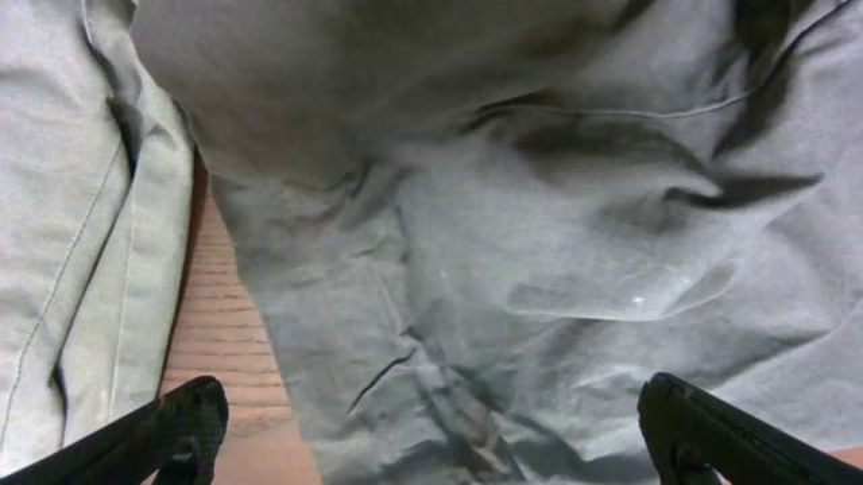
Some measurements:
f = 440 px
Input: Must the end effector translate rightward to align with the grey fabric at column 95, row 139?
Output: no
Input: Which direction, left or right, aligns the end effector with the grey cloth at column 537, row 182?
Output: right
Input: To line the tool tip up with the grey fabric at column 95, row 139, do you move up or down in the image?
Output: up
Input: How far does the hand have to reach forward to get level with the grey fabric at column 95, row 139, in cm?
Output: approx. 7.0 centimetres
Input: Compute the distance along the gripper's forward axis from the finger tips to the grey cloth at column 537, row 182. Use cm.
Output: approx. 9.7 centimetres
